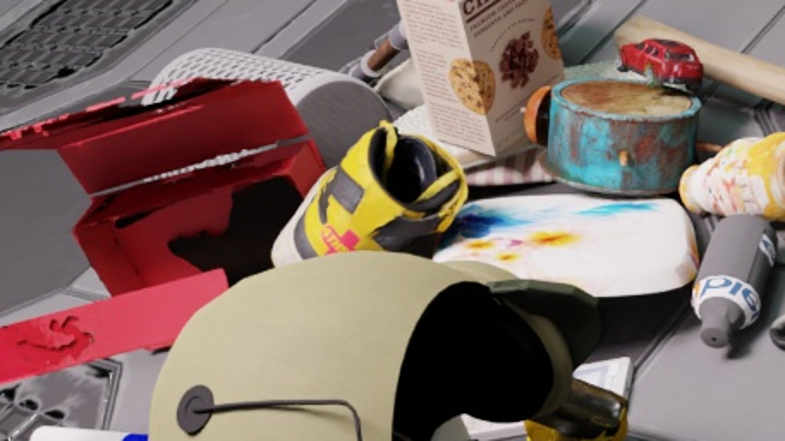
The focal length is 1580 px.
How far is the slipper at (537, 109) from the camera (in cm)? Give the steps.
Edge pixels: (457, 157), (710, 143)
Physical size across the line of sight: about 21.2 cm
Size in pixels = sqrt((710 - 457)^2 + (157 - 143)^2) = 253 px
Distance from the camera = focal length * physical size / size in pixels = 1580 * 21.2 / 253 = 132.4 cm
